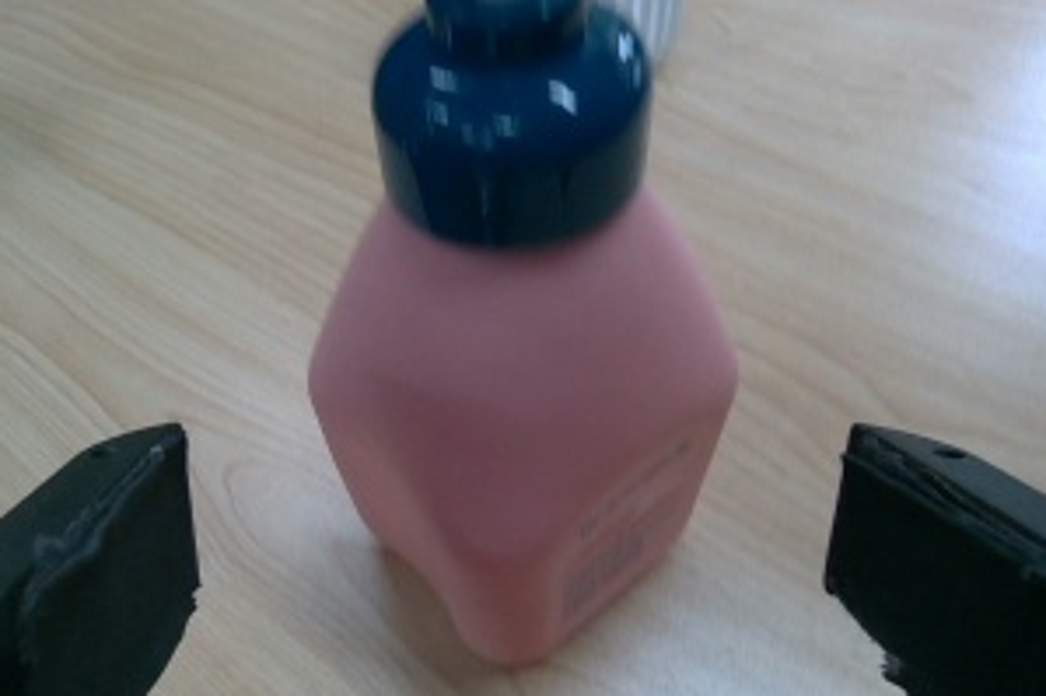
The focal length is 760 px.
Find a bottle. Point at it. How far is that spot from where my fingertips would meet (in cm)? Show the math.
Where the fingertips would meet: at (502, 474), depth ≈ 11.2 cm
Bottle: at (523, 365), depth ≈ 11.4 cm
Forward = object depth - fingertip depth = 11.4 - 11.2 = 0.2 cm
Right of the fingertips ≈ 0.3 cm
Down from the fingertips ≈ -1.6 cm
Total distance = √(forward² + right² + down²) = √(0.2² + 0.3² + (-1.6)²) = 1.6 cm
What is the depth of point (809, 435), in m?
0.207
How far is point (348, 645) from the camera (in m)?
0.187
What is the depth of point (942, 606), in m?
0.077
